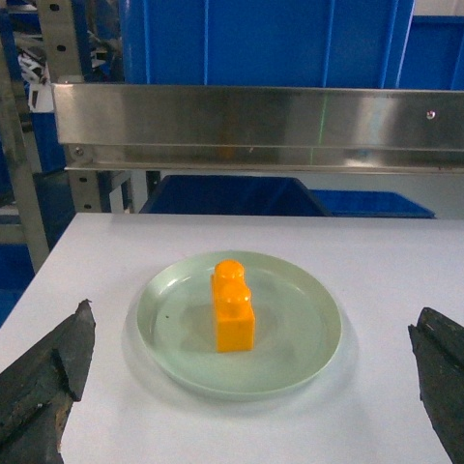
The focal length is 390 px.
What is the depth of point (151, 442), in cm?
26.9
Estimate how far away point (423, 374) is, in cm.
9.8
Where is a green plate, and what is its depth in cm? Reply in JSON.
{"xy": [297, 313], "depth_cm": 36.9}
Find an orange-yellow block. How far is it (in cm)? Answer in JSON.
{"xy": [234, 316], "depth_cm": 31.3}
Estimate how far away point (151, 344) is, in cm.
32.9
